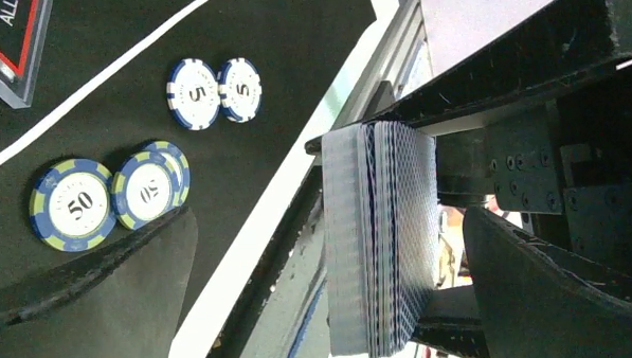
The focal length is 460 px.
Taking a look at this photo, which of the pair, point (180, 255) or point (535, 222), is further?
point (535, 222)

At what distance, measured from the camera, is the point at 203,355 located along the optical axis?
0.911 ft

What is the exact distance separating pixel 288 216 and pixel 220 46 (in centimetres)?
14.3

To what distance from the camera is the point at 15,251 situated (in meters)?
0.180

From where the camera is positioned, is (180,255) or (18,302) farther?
(180,255)

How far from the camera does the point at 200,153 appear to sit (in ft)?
0.879

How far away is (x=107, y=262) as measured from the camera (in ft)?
0.321

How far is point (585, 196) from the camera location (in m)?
0.133

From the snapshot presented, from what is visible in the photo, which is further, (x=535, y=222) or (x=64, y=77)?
(x=64, y=77)

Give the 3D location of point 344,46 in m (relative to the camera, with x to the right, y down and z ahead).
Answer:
(0.028, -0.130, 0.440)

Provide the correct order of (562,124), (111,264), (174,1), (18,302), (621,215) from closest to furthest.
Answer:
(18,302) < (111,264) < (621,215) < (562,124) < (174,1)

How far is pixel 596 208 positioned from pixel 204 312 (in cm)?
22.1

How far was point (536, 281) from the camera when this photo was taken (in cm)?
9.4

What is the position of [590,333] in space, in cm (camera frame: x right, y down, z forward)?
(4.6, 2.6, 7.4)

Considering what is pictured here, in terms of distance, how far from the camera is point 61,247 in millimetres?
193

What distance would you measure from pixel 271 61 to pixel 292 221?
126mm

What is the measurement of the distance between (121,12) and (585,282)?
0.220 m

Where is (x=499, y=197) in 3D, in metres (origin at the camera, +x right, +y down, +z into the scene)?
(0.078, 0.008, 0.190)

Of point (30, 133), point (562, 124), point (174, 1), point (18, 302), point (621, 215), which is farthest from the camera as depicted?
point (174, 1)

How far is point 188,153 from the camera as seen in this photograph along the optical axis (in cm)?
26.0

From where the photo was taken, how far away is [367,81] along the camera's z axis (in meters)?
0.494

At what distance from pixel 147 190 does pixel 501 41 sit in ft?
0.574

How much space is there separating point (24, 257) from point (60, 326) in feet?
0.417
